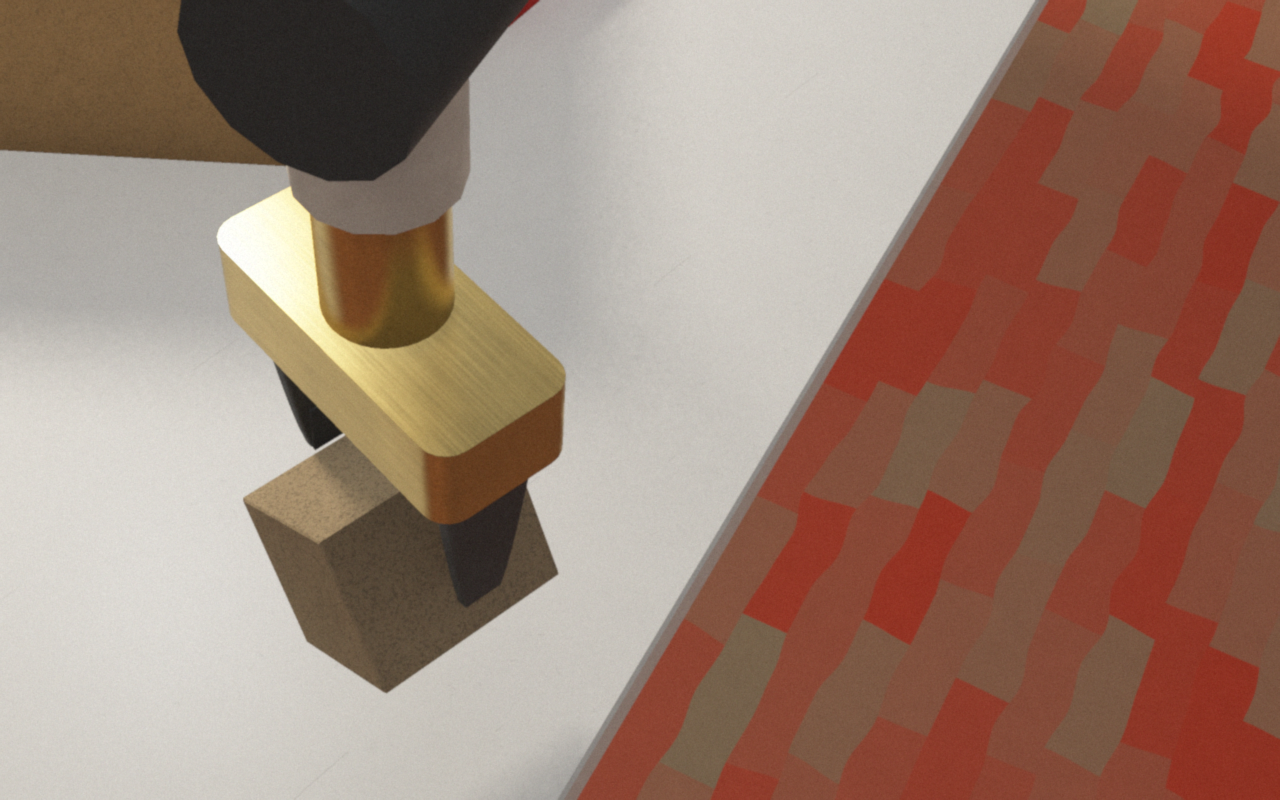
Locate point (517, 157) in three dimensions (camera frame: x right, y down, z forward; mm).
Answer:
(-67, -133, 1053)

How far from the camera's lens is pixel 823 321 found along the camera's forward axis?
39.20 inches

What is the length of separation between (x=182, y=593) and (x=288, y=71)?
39.5 centimetres

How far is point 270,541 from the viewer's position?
2.442ft

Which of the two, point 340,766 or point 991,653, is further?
point 991,653

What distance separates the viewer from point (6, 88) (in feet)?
3.24

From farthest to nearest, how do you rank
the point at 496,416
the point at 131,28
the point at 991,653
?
1. the point at 991,653
2. the point at 131,28
3. the point at 496,416

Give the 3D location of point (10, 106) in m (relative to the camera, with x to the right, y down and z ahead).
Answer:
(-0.329, -0.153, 0.998)

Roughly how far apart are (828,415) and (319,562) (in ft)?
4.65

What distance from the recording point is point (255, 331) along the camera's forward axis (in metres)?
0.68

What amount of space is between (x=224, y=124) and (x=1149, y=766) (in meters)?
1.21

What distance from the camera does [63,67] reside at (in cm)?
97.8

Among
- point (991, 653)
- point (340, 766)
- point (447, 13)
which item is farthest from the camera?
point (991, 653)

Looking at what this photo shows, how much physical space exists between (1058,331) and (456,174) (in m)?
1.70

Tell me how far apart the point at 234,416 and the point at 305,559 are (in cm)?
22.1

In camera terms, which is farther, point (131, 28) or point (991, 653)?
point (991, 653)

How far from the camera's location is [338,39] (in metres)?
0.51

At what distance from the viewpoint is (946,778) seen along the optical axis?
71.57 inches

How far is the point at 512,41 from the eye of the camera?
1113 millimetres

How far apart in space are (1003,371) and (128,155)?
4.326 ft

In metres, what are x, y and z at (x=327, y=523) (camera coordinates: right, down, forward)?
(-0.116, 0.046, 0.708)

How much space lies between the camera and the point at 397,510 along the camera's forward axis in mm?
715

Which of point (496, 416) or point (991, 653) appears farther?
point (991, 653)
